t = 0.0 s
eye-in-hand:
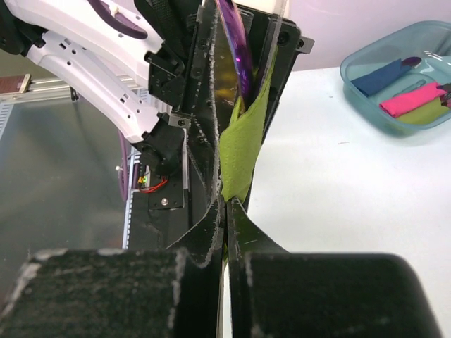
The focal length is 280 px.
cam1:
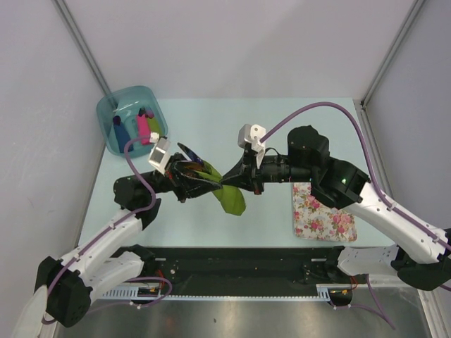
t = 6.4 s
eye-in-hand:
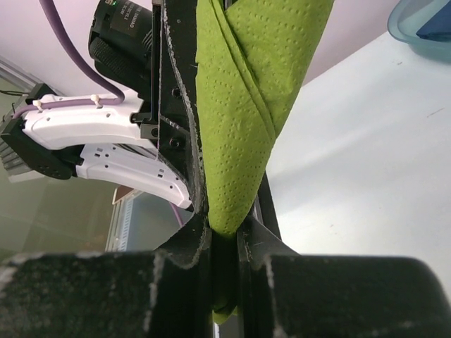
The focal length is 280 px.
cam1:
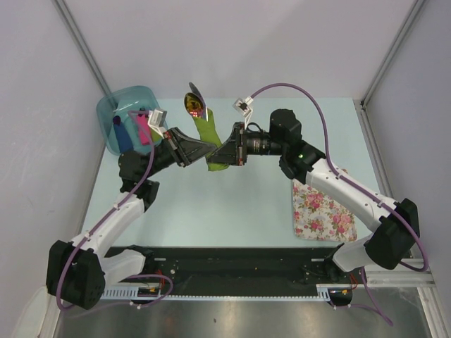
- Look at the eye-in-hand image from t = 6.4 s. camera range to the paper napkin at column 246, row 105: 8.0 cm.
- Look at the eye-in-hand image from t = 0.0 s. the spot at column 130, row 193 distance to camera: 58.0 cm.
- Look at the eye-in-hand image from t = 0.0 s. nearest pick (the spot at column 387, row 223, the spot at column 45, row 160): The spot at column 387, row 223.
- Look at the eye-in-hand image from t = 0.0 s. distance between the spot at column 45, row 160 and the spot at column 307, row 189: 59.7 cm.
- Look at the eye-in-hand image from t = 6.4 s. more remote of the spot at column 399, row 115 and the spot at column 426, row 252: The spot at column 399, row 115.
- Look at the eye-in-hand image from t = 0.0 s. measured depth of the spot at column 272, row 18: 16.4 cm.
